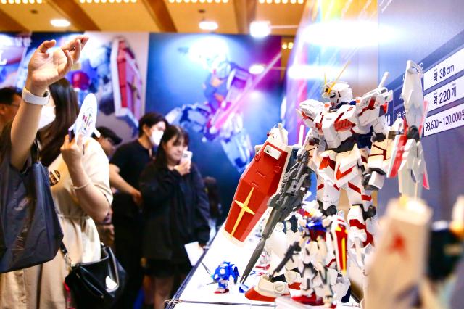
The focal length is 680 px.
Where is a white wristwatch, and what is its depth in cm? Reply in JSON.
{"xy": [35, 98], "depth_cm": 161.5}
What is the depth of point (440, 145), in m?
1.47
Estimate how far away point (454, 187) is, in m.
1.39
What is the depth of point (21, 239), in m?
1.61
